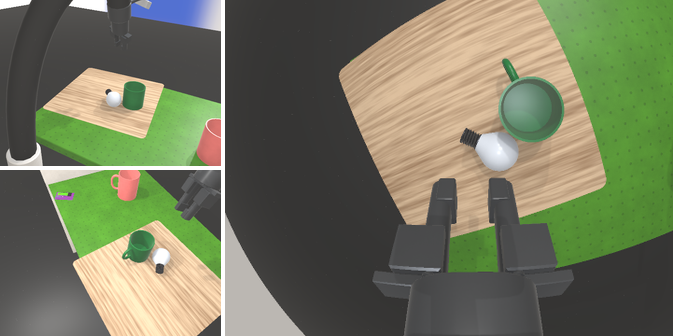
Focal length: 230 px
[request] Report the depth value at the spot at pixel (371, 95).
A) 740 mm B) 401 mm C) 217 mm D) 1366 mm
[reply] B) 401 mm
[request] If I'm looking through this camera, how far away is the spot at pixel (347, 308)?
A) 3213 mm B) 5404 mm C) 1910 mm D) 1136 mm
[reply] C) 1910 mm
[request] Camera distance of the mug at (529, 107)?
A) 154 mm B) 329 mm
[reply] B) 329 mm
